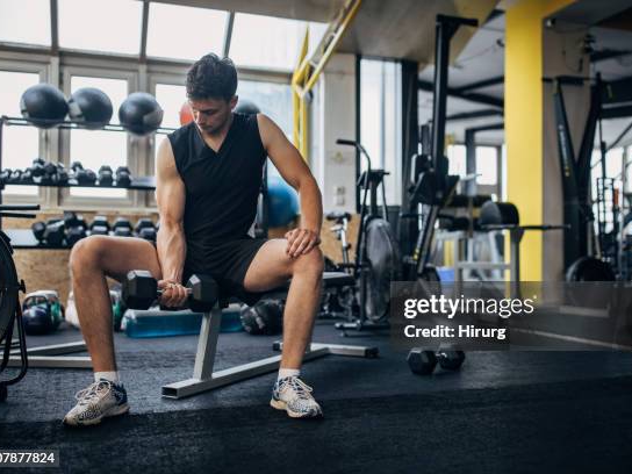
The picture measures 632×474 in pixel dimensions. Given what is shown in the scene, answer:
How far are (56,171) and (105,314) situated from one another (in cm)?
311

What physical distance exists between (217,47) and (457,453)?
5.65 m

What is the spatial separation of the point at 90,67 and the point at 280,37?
6.36ft

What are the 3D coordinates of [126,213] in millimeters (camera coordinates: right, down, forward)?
(-1680, -211, 5354)

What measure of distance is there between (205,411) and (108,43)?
507 centimetres

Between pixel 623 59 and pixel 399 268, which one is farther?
pixel 623 59

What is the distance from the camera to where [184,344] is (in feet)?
10.7

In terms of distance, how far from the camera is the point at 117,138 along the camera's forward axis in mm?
5721

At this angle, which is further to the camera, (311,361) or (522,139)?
(522,139)

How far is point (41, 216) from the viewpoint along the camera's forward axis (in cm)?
495

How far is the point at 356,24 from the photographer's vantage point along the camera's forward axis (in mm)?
5054

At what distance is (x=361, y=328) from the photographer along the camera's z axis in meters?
3.69

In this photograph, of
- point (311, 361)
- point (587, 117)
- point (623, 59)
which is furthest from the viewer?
point (623, 59)

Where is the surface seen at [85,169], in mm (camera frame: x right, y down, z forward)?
(-1793, -529, 4712)

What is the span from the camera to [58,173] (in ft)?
14.6

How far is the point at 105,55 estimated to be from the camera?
19.2ft

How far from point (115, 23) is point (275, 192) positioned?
2.50 metres

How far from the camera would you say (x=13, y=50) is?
5620 millimetres

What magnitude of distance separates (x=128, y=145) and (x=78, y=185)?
1361mm

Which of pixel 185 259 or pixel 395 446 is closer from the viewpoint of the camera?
pixel 395 446

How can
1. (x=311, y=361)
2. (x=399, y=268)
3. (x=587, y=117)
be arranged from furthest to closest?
1. (x=587, y=117)
2. (x=399, y=268)
3. (x=311, y=361)

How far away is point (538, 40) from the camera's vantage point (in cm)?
514

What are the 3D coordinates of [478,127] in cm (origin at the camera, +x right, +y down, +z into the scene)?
(312, -211, 1153)
